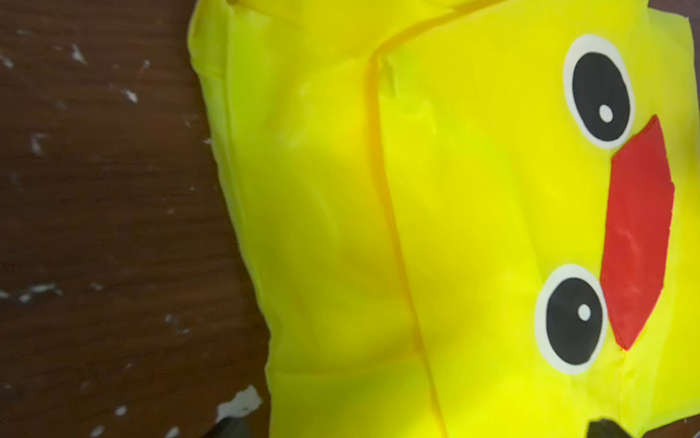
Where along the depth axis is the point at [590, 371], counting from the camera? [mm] Around 164 millimeters.
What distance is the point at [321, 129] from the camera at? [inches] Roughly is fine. The point at [321, 129] sits about 4 inches away.
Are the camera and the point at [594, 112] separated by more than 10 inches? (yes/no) no
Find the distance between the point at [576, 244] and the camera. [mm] That's 157 millimeters.
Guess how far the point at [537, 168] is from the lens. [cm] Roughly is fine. About 14 centimeters.
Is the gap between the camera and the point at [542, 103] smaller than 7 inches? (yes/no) yes
